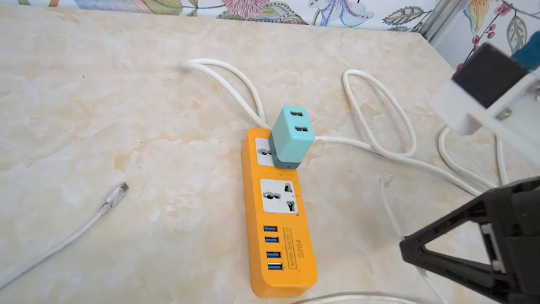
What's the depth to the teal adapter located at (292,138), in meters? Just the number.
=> 0.254
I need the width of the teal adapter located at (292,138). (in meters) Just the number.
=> 0.042
